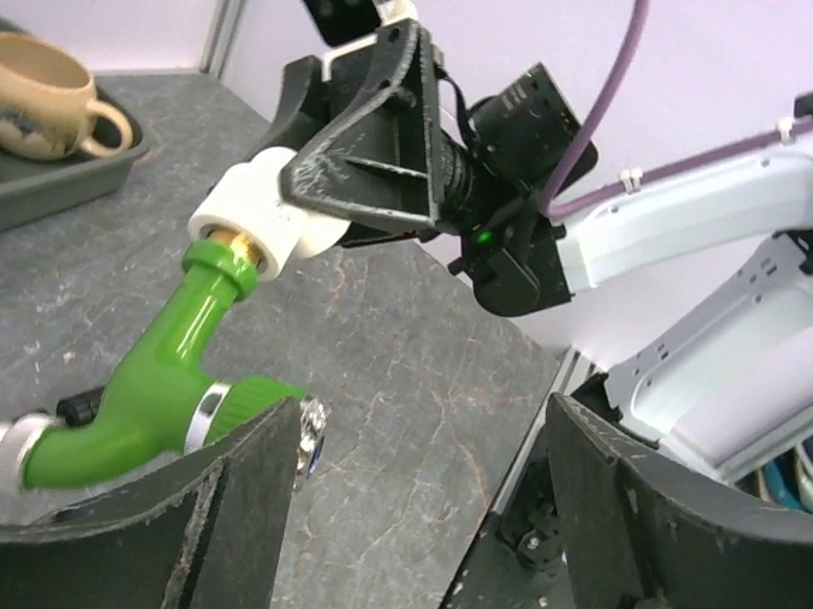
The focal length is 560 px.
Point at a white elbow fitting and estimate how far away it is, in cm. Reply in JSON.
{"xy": [246, 204], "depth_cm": 20.1}
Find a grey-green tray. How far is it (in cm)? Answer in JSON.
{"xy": [27, 191], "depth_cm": 44.2}
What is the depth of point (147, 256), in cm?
53.8
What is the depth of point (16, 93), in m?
0.476
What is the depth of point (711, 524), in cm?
6.8
